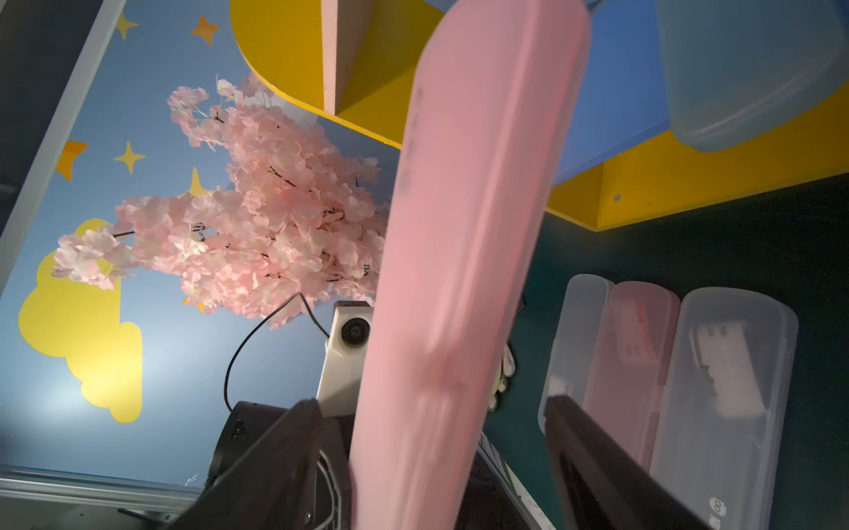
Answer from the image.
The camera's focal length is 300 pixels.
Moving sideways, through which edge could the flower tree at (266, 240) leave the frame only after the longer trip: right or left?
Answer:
Right.
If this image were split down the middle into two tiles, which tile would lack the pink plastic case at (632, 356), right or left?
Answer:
Left.
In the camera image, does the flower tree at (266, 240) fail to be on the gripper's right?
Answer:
Yes.
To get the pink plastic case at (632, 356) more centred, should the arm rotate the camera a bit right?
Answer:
Yes.
